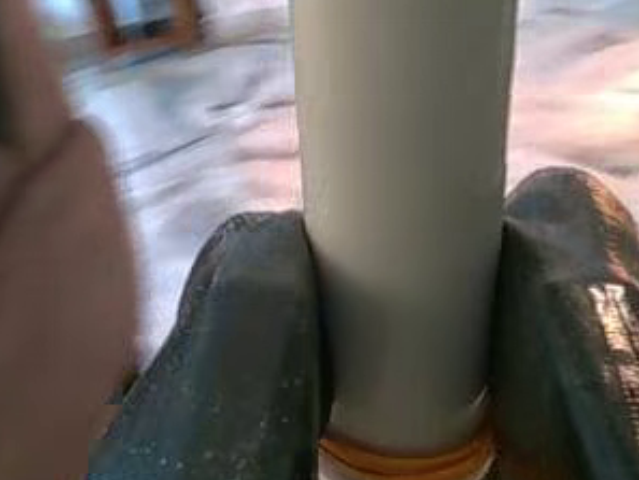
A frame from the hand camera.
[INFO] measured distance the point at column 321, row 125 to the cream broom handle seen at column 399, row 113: 0.3 in
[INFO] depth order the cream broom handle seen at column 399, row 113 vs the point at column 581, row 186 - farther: The point at column 581, row 186
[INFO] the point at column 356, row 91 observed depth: 3.0 in
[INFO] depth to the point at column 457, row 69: 2.9 in
